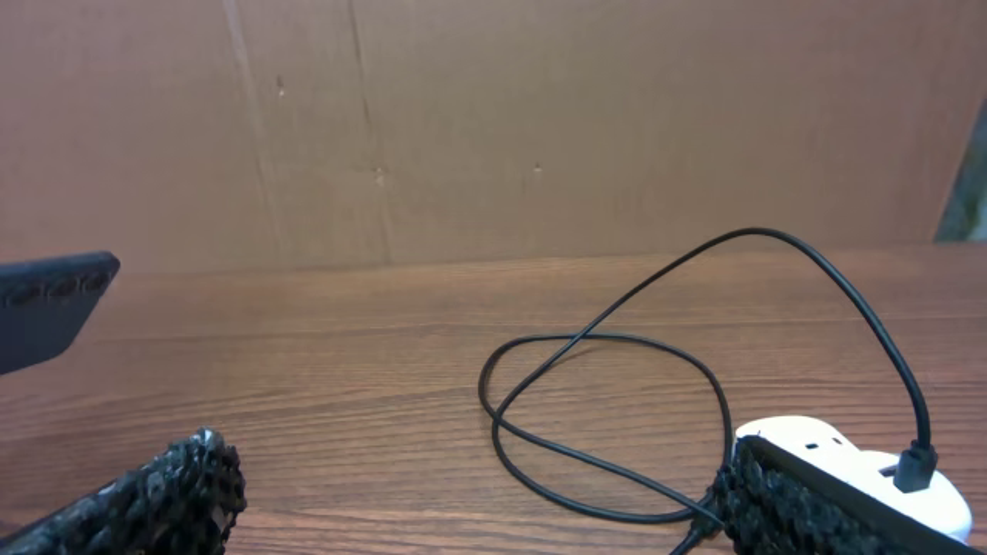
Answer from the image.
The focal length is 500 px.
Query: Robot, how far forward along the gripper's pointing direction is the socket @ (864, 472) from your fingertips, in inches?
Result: 4.2 in
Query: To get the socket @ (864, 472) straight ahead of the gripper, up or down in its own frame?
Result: down
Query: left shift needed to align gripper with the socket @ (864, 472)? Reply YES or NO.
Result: NO
